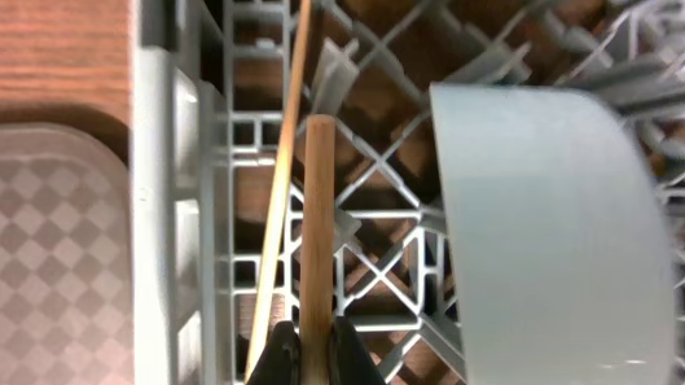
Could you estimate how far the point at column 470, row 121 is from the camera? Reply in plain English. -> From where the picture was taken, the point at column 470, row 121 is about 108 millimetres away.
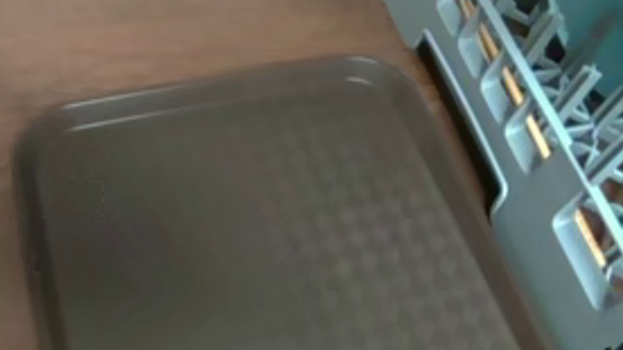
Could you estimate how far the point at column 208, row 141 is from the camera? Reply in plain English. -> From where the picture was taken, the point at column 208, row 141 is about 523 millimetres away.
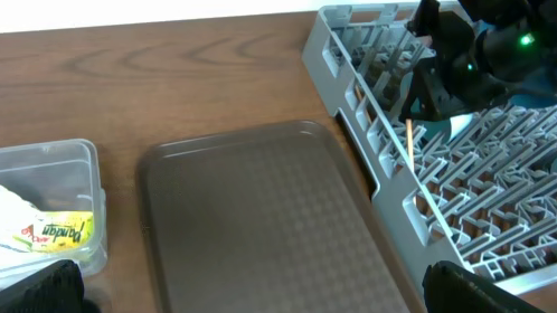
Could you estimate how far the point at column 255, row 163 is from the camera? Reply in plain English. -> From where the picture was taken, the point at column 255, row 163 is about 531 millimetres away.
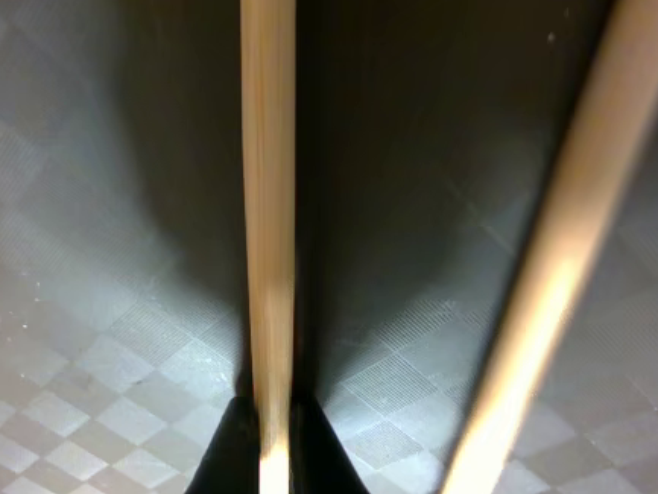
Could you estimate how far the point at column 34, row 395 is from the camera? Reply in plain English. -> From where the picture was taken, the point at column 34, row 395 is about 99 millimetres away.
